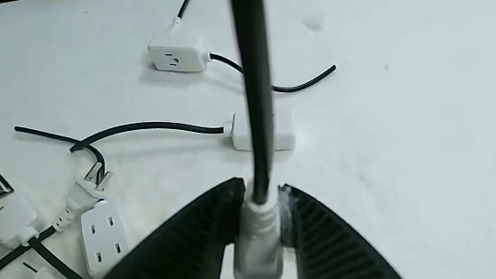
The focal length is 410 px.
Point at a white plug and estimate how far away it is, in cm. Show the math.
Pixel: (255, 249)
Edges: (239, 233), (280, 236)
Size in the image = sqrt((280 - 239)^2 + (236 - 233)^2) = 41 px
Physical size ≈ 1.2 cm
Depth = focal length * physical size / size in the image = 410 * 1.2 / 41 = 12.0 cm
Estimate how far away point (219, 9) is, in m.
0.440
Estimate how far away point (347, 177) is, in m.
0.300
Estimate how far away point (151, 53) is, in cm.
37.1
